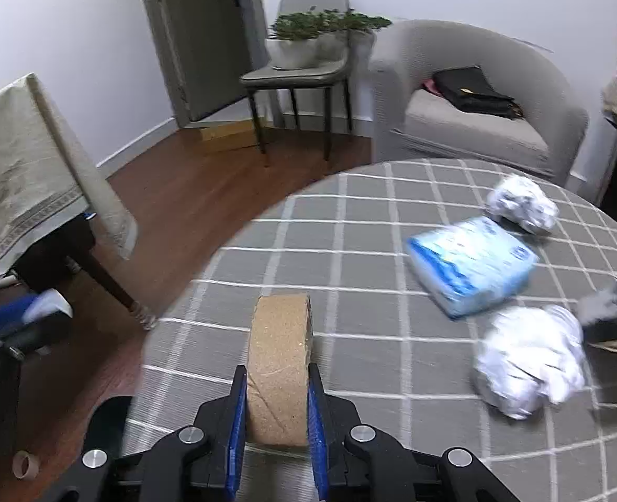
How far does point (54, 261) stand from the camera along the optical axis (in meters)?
0.951

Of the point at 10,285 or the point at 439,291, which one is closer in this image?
the point at 439,291

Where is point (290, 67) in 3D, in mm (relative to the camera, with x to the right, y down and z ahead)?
(-58, -784, 1212)

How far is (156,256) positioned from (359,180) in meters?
0.966

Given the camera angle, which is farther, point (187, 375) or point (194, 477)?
point (187, 375)

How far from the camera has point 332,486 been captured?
57 millimetres

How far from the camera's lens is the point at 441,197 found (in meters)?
0.255

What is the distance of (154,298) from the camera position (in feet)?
2.931

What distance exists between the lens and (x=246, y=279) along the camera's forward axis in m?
0.198

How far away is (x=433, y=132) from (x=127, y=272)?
3.632ft

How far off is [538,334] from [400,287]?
0.089 m

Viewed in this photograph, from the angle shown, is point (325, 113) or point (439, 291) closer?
point (439, 291)

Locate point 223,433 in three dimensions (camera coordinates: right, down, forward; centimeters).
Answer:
(-2.2, 4.7, 7.2)

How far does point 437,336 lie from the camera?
159 millimetres

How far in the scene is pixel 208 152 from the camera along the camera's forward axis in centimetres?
167.7

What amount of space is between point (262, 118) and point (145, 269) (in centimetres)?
115.5

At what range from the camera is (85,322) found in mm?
839
